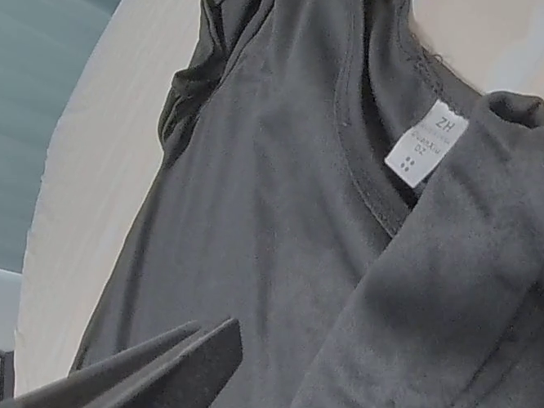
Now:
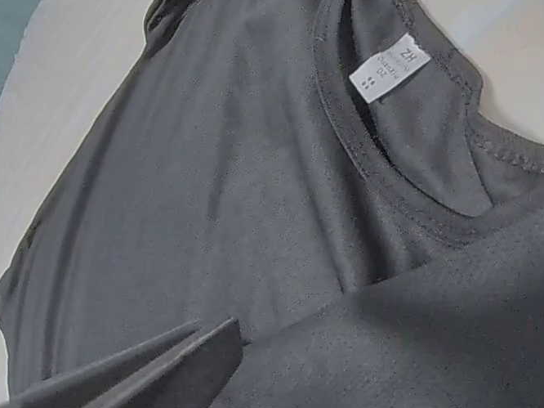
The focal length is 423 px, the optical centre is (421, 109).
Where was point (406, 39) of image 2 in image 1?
[439, 107]
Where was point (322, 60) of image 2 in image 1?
[350, 147]
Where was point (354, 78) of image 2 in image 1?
[391, 161]
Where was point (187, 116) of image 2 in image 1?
[218, 225]
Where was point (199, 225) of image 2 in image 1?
[251, 343]
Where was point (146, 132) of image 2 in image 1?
[179, 245]
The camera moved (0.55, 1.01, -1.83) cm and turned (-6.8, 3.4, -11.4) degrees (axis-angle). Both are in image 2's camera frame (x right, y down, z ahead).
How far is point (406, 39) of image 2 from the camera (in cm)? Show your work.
Match in image 1: (439, 107)
Lens distortion: small
Corrected for the turn = (439, 107) rotated by (6.8, -3.4, 11.4) degrees = (419, 58)
Parallax in y = 58 - 39 = 19 px
Pixels from centre = 58 - 109 = -51 px
Depth = (focal length * move down - pixels from centre * move ahead) / parallax = (423 * 1.01 - (-51) * (-1.83)) / 19 = (427.23 - 93.33) / 19 = 333.9 / 19 = 17.6 cm
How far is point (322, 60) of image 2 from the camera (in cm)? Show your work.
Match in image 1: (350, 147)
Lens distortion: small
Corrected for the turn = (350, 147) rotated by (6.8, -3.4, 11.4) degrees = (323, 80)
Parallax in y = 80 - 60 = 20 px
Pixels from centre = 80 - 109 = -29 px
Depth = (focal length * move down - pixels from centre * move ahead) / parallax = (423 * 1.01 - (-29) * (-1.83)) / 20 = (427.23 - 53.07) / 20 = 374.16 / 20 = 18.7 cm
